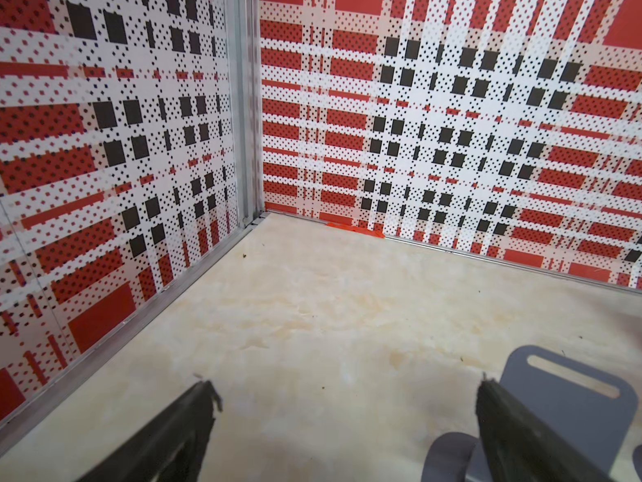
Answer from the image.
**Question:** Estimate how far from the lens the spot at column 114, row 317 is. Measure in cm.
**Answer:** 33.9 cm

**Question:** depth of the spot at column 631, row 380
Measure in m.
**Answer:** 0.262 m

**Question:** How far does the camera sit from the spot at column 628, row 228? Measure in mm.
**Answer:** 419 mm

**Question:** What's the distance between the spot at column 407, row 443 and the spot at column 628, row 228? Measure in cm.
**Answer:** 52.3 cm

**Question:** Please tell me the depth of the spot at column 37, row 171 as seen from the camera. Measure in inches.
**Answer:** 9.6 in

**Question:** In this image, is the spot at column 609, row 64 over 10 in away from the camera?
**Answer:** Yep

